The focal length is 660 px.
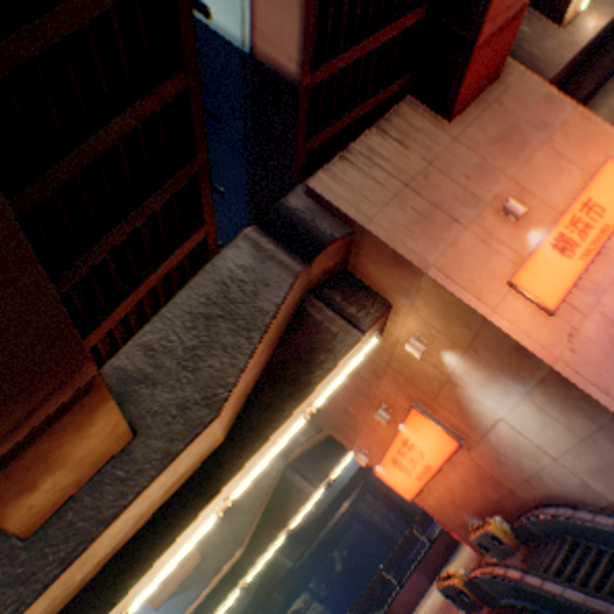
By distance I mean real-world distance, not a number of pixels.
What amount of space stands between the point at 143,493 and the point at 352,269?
630 centimetres

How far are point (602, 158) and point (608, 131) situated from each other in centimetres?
91

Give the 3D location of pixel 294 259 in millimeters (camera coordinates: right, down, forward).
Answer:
(-146, -914, 13116)

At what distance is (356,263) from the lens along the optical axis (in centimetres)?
1421

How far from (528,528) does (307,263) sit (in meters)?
9.16

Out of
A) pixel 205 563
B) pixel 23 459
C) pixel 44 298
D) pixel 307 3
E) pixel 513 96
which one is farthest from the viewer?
pixel 205 563

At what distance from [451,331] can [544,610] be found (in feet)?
21.4

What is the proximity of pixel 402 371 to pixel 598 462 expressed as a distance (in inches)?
206

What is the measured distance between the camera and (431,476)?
19.3m

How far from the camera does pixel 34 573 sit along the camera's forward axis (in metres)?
10.2

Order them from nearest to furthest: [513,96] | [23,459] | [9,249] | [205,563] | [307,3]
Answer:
[9,249] < [23,459] < [307,3] < [513,96] < [205,563]

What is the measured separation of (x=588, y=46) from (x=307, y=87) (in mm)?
9749

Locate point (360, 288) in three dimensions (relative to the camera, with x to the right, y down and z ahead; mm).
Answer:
(1257, -398, 14452)

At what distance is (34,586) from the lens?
10.2 metres

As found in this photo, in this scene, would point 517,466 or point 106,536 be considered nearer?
point 106,536

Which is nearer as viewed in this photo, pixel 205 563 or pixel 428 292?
pixel 428 292

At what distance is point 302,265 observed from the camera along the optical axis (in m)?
13.1

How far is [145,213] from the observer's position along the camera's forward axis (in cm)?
1030

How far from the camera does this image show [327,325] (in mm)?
13979

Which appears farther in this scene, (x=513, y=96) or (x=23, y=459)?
(x=513, y=96)

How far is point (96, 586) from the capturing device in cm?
1151

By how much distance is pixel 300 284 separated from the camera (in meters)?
13.3

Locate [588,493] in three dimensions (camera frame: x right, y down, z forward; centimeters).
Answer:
(638, 422, 1402)
